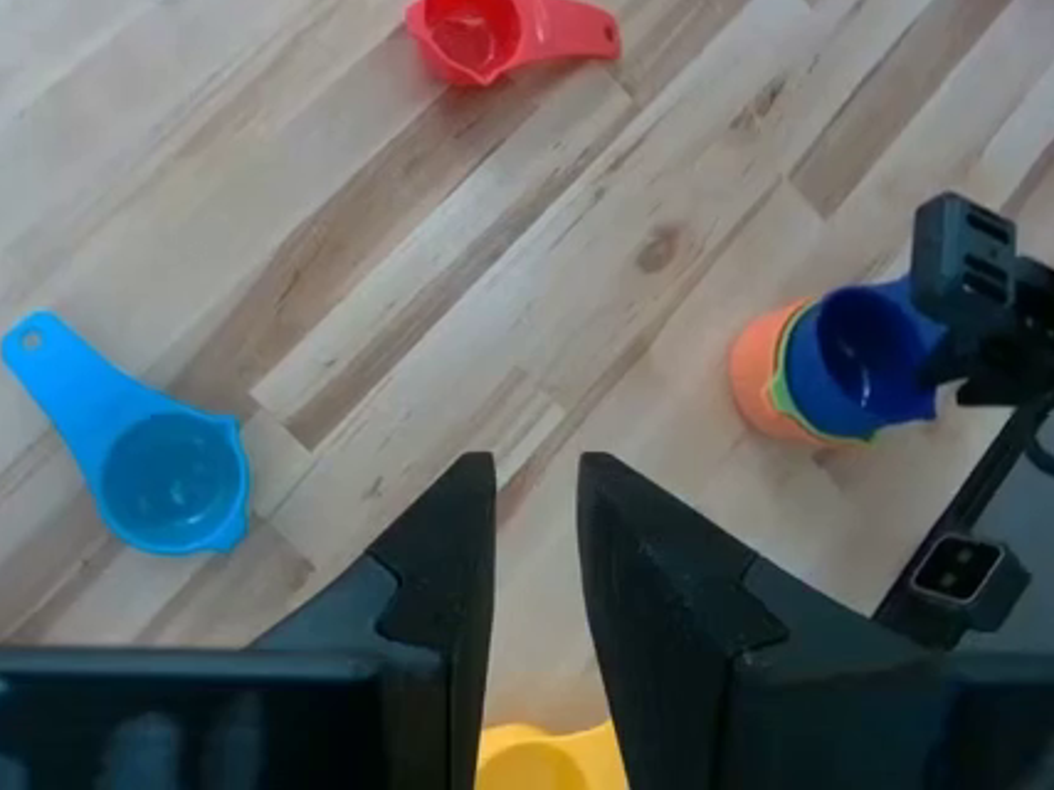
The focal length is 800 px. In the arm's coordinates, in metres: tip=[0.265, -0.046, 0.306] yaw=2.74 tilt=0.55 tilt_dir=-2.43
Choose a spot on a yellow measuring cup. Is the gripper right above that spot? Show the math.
Yellow measuring cup: pixel (583, 751)
Spot straight below the gripper: (335, 473)
Error right in the image ≈ 0.120 m
Error up in the image ≈ -0.138 m
Image right, in the arm's axes = (cos(yaw), sin(yaw)) = (cos(2.74), sin(2.74)) = (-0.920, 0.391)
Image up, in the arm's axes = (-sin(yaw), cos(yaw)) = (-0.391, -0.920)
Move = error right · image right + error up · image up = 0.120 · (-0.920, 0.391) + (-0.138) · (-0.391, -0.920) = (-0.056, 0.174) m
New position = tip + move = (0.265, -0.046) + (-0.056, 0.174) = (0.209, 0.128) m
Distance to move = √((-0.056)² + 0.174²) = 0.183 m
Lined up (within 0.02 m)? 0.183 ≥ 0.02, so no
